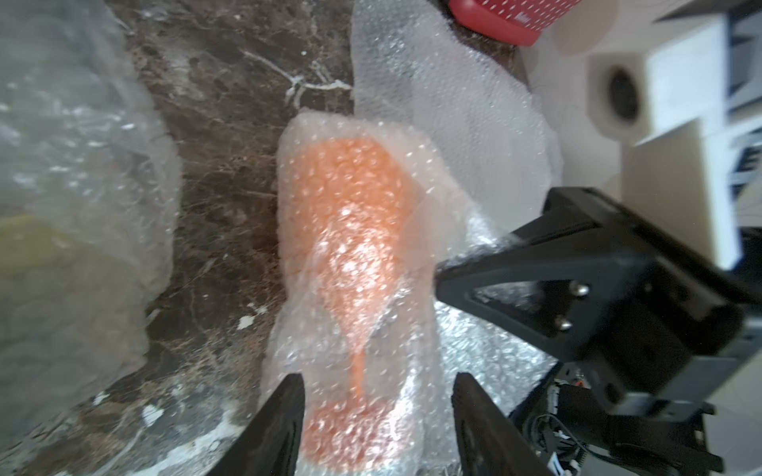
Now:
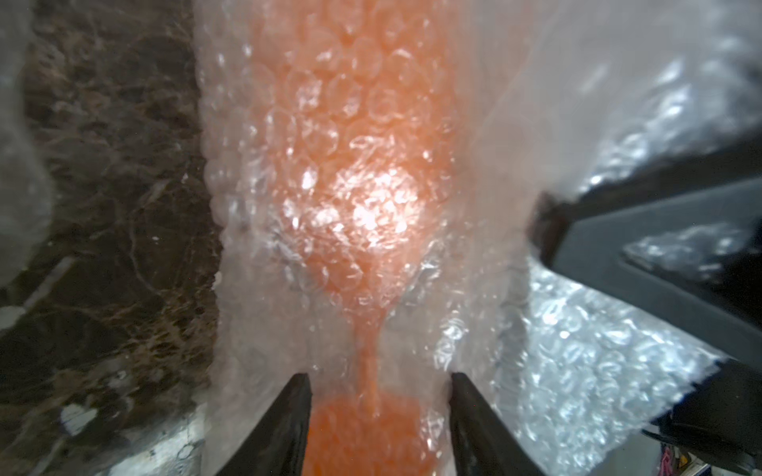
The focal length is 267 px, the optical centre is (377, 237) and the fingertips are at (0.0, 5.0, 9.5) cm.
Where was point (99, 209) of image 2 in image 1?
[175, 278]
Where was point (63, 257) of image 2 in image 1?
[154, 309]
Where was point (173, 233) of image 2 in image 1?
[216, 291]
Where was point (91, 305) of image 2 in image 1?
[166, 339]
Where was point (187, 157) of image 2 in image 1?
[227, 243]
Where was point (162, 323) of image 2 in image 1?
[206, 352]
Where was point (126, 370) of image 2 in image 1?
[182, 383]
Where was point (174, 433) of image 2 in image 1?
[208, 431]
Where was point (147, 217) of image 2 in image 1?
[201, 282]
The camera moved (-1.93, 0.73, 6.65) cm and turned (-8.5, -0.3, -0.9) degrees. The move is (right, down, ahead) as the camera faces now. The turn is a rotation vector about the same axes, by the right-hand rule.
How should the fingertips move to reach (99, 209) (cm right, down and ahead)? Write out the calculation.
Match in image 1: (175, 278)
Lens distortion: small
Without the rotation = (175, 278) rotated by (8.5, 0.3, 0.9) degrees = (179, 235)
Disparity in x = 179 - 99 = 80 px
Pixels from centre = 179 - 377 = -198 px
Depth = (focal length · move right - pixels from centre · move ahead) / disparity = (267 · (-1.93) - (-198) · 6.65) / 80 = (-515.31 - (-1316.7)) / 80 = 801.39 / 80 = 10.0 cm
Right of the camera = (x - centre x) · depth / focal length = (99 - 377) · 10.0 / 267 = -10.4 cm
Down from the camera = (y - centre y) · depth / focal length = (209 - 237) · 10.0 / 267 = -1.0 cm
Offset = (right, down, depth) - fingertips = (-10.4, -1.0, 10.0) - (0.0, 5.0, 9.5) = (-10.4, -6.0, 0.5) cm
Between the fingers? no
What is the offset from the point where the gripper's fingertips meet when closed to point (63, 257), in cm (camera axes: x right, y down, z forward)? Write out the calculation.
Match in image 1: (154, 309)
Lens distortion: small
Without the rotation = (154, 309) rotated by (8.5, 0.3, 0.9) degrees = (162, 264)
Disparity in x = 162 - 63 = 99 px
Pixels from centre = 162 - 377 = -215 px
Depth = (focal length · move right - pixels from centre · move ahead) / disparity = (267 · (-1.93) - (-215) · 6.65) / 99 = (-515.31 - (-1429.75)) / 99 = 914.44 / 99 = 9.2 cm
Right of the camera = (x - centre x) · depth / focal length = (63 - 377) · 9.2 / 267 = -10.8 cm
Down from the camera = (y - centre y) · depth / focal length = (257 - 237) · 9.2 / 267 = 0.7 cm
Offset = (right, down, depth) - fingertips = (-10.8, 0.7, 9.2) - (0.0, 5.0, 9.5) = (-10.8, -4.3, -0.3) cm
Between the fingers? no
